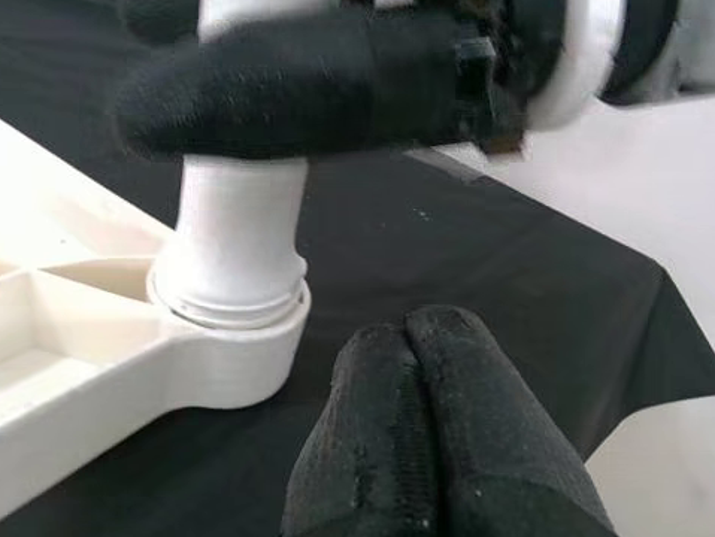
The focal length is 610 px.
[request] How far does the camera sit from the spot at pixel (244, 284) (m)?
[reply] 0.182 m
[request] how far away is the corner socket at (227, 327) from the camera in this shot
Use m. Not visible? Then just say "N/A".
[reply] 0.185 m
